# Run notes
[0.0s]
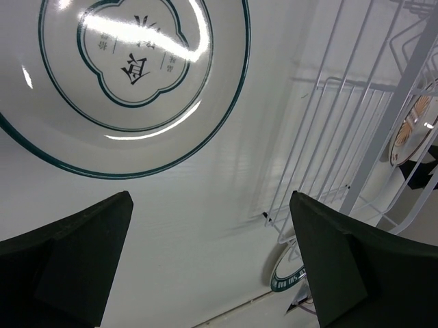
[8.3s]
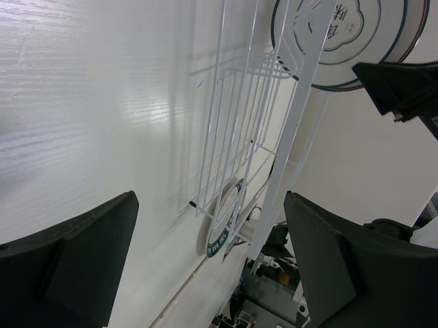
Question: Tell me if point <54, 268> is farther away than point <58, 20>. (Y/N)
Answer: N

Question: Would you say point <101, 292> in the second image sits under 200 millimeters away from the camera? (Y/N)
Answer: Y

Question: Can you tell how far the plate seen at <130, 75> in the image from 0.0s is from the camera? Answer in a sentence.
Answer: The camera's distance to the plate seen at <130, 75> in the image from 0.0s comes out to 190 millimeters.

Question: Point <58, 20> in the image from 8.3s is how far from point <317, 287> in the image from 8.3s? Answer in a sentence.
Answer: As the crow flies, point <317, 287> in the image from 8.3s to point <58, 20> in the image from 8.3s is 172 millimeters.

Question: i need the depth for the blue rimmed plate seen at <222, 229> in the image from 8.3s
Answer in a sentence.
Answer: The blue rimmed plate seen at <222, 229> in the image from 8.3s sits 600 millimeters from the camera.

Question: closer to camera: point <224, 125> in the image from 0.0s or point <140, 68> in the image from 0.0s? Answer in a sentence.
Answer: Of point <224, 125> in the image from 0.0s and point <140, 68> in the image from 0.0s, the camera is closer to point <140, 68> in the image from 0.0s.

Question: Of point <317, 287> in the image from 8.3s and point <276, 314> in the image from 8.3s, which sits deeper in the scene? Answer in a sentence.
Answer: Of point <317, 287> in the image from 8.3s and point <276, 314> in the image from 8.3s, the one with the larger depth is point <276, 314> in the image from 8.3s.

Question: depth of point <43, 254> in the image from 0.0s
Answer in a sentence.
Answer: Measured from the camera, point <43, 254> in the image from 0.0s is 74 millimeters away.

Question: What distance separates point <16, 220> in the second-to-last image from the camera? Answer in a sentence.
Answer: From the lens, point <16, 220> in the second-to-last image is about 190 millimeters away.

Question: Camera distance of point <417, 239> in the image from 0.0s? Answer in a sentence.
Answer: Point <417, 239> in the image from 0.0s appears at a camera distance of 903 millimeters.

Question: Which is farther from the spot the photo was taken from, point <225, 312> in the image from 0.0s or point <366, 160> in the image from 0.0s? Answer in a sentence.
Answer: When point <225, 312> in the image from 0.0s and point <366, 160> in the image from 0.0s are compared by camera distance, the farther is point <225, 312> in the image from 0.0s.

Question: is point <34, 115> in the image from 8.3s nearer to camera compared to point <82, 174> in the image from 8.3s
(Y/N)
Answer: Y

